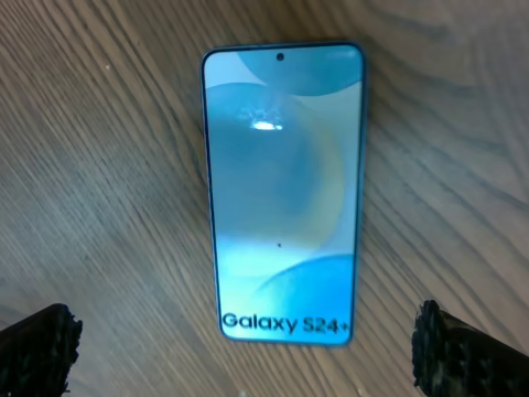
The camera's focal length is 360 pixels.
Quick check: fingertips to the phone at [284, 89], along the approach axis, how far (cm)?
~9.9 cm
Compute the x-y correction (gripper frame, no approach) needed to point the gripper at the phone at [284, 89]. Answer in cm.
1.7 cm to the right, 4.5 cm up
